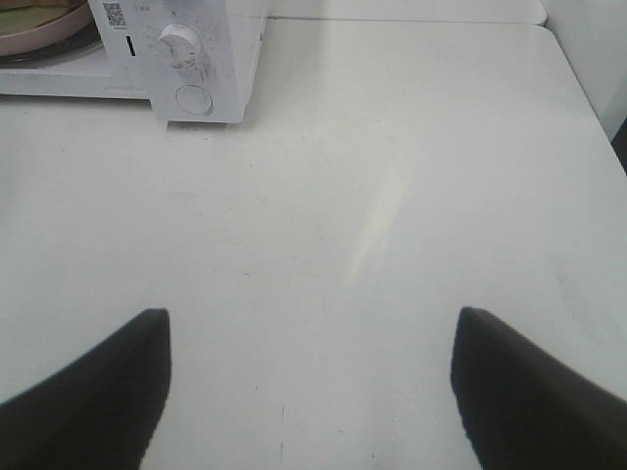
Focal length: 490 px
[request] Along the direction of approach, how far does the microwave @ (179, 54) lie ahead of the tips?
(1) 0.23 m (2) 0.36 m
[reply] 2
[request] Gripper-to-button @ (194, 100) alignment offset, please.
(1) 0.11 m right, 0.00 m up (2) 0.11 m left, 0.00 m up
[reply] 2
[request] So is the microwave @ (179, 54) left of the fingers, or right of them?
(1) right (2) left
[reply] 2
